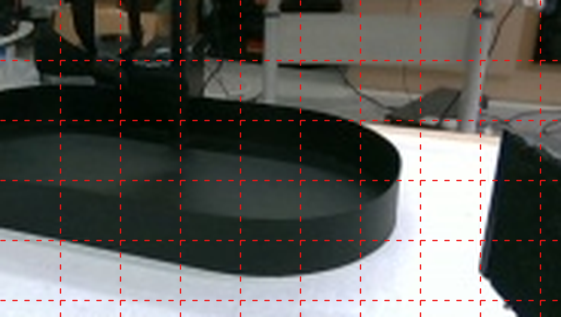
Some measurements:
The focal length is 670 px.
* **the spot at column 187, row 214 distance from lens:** 11.9 inches.
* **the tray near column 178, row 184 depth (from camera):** 15.6 inches.
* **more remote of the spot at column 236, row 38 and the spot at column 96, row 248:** The spot at column 236, row 38.
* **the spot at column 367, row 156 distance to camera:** 16.6 inches.
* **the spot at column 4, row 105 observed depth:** 17.6 inches.
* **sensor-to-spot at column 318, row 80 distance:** 113.0 inches.
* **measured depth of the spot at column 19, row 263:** 12.0 inches.
